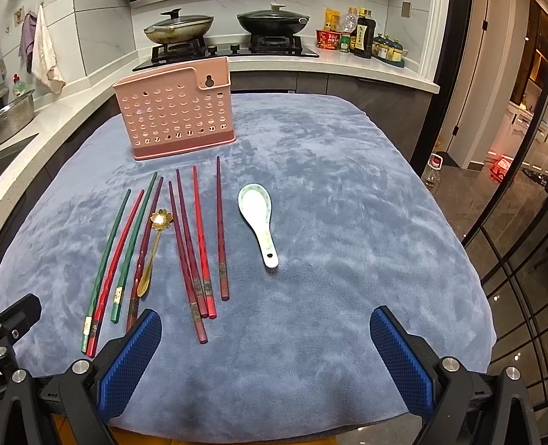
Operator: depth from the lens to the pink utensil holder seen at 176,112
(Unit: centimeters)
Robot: Around 35.8 cm
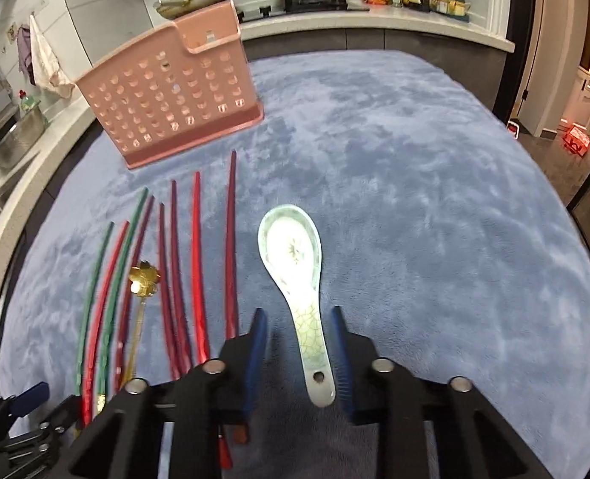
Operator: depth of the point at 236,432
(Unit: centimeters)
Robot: Around 11.2 cm
